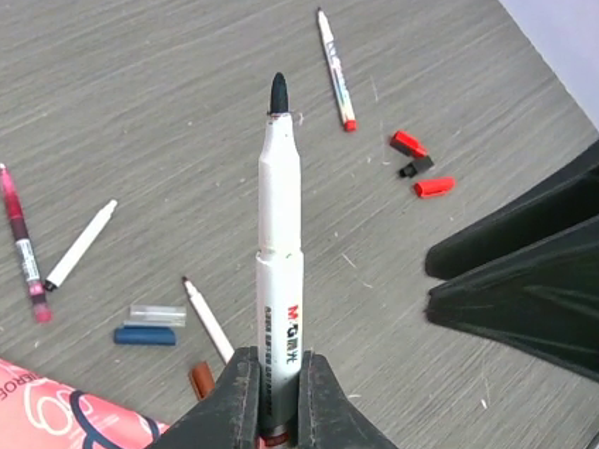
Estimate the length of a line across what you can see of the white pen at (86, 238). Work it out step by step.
Real size ≈ 8.3 cm
Opposite edges: (47, 290), (116, 200)
Size in pixels = √((116 - 47)² + (290 - 200)²) = 113 px
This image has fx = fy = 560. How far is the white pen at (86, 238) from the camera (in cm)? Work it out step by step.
Depth = focal length × real size / size in pixels = 560 × 8.3 / 113 = 41.1 cm
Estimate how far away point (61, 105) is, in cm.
42.6
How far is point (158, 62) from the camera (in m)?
0.46
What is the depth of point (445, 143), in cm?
54.8
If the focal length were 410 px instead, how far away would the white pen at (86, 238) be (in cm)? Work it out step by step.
Depth = focal length × real size / size in pixels = 410 × 8.3 / 113 = 30.1 cm
